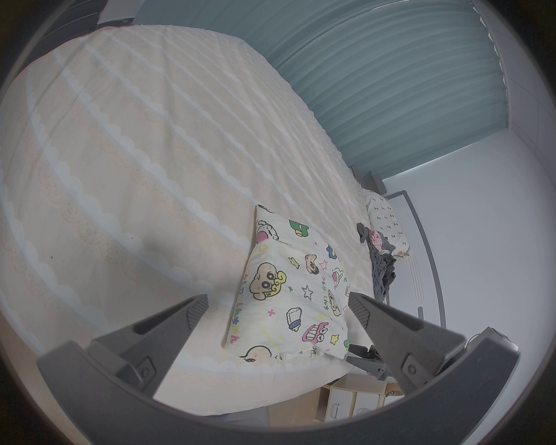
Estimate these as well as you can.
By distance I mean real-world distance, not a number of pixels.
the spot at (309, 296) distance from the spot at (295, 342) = 6.2 cm
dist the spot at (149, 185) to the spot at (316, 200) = 40.1 cm
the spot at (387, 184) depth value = 155.9 cm
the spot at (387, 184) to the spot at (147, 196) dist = 211.7 cm
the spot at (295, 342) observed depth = 15.0 cm
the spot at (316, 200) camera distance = 43.7 cm
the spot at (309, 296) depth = 18.9 cm
